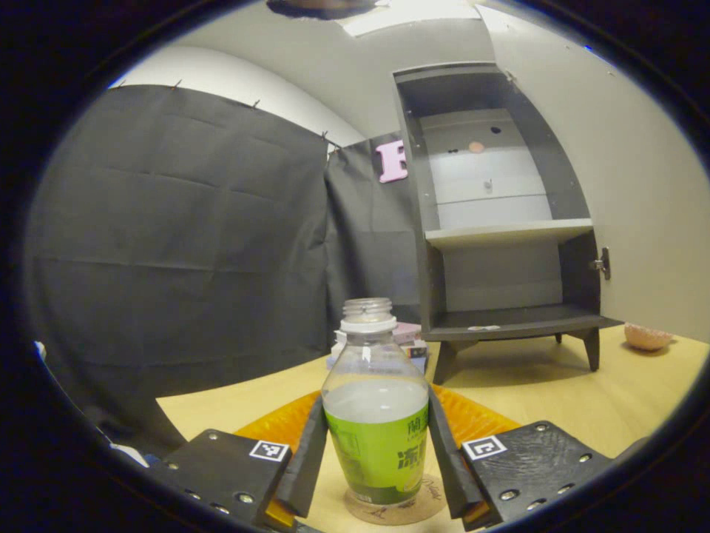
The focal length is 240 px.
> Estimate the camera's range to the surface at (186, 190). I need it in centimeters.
Approximately 75.5 centimeters.
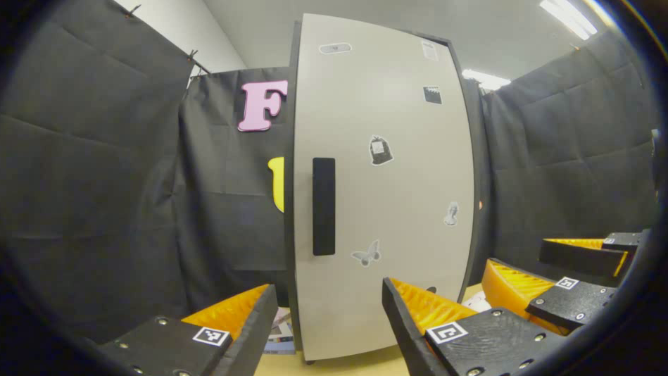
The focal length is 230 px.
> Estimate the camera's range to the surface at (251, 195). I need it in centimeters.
Approximately 102.1 centimeters.
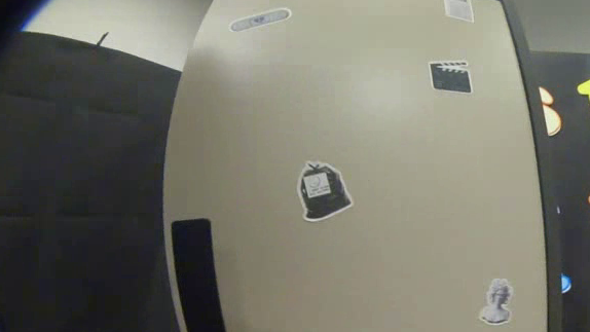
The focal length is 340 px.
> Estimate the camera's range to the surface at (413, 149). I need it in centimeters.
Approximately 26.4 centimeters.
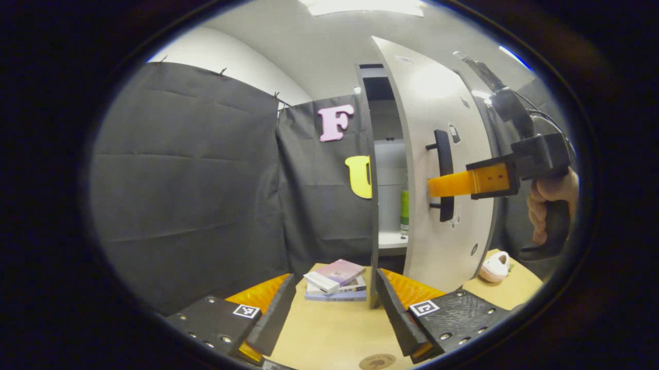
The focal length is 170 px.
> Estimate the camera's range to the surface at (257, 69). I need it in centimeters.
Approximately 143.3 centimeters.
